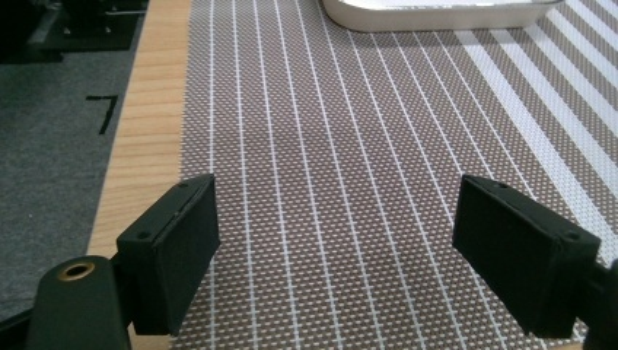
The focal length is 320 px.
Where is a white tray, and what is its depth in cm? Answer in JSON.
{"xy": [437, 15], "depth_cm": 17.2}
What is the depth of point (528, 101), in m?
0.158
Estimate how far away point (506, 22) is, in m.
0.185
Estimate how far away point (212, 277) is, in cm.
10.6
